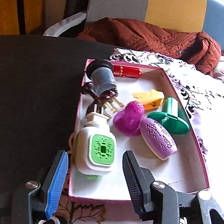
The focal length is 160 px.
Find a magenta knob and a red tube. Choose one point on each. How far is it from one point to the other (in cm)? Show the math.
Magenta knob: pixel (129, 118), depth ≈ 23.9 cm
Red tube: pixel (128, 71), depth ≈ 34.6 cm
Difference in the image plane ≈ 10.4 cm
Depth difference = 34.6 - 23.9 = 10.7 cm
Straight-line distance = √(difference in the image plane² + depth difference²) = √(10.4² + 10.7²) = 14.9 cm
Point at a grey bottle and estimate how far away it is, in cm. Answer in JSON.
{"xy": [102, 76], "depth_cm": 28.3}
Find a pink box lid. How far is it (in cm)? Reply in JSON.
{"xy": [199, 151], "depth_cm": 19.7}
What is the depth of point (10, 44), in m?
0.48
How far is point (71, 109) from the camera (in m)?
0.28
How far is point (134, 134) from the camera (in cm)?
24.6
